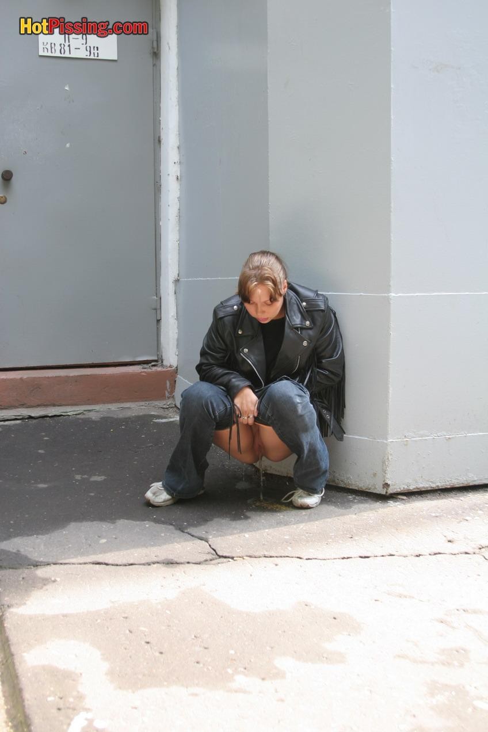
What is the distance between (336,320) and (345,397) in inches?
14.7

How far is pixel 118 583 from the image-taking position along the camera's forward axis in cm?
266

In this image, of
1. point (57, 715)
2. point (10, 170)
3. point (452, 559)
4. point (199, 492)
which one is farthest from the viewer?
point (10, 170)

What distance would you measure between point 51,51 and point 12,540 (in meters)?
3.44

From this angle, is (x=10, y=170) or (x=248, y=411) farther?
(x=10, y=170)

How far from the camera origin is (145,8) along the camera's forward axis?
17.0ft

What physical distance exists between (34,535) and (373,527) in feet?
4.70

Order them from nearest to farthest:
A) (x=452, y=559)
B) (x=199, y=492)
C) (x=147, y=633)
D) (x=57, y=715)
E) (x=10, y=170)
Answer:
(x=57, y=715)
(x=147, y=633)
(x=452, y=559)
(x=199, y=492)
(x=10, y=170)

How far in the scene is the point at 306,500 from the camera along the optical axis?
134 inches

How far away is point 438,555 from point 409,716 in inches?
43.2

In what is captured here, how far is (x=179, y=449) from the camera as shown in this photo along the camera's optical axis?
11.0 ft

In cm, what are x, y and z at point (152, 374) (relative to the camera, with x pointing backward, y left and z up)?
(-529, 64, -6)

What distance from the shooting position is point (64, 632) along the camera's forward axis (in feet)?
7.53

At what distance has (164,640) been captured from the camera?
226 centimetres

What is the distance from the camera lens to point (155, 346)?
5.46 m

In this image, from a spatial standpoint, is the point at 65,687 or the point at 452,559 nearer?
the point at 65,687

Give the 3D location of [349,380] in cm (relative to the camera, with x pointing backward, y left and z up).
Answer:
(-357, -50, -7)

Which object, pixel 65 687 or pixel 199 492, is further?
pixel 199 492

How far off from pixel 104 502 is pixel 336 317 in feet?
4.59

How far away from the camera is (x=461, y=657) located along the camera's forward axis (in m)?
2.20

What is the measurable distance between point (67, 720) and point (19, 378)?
3406 mm

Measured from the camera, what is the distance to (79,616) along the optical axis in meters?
2.40

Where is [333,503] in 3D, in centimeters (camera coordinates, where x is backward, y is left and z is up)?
(-351, -42, -64)
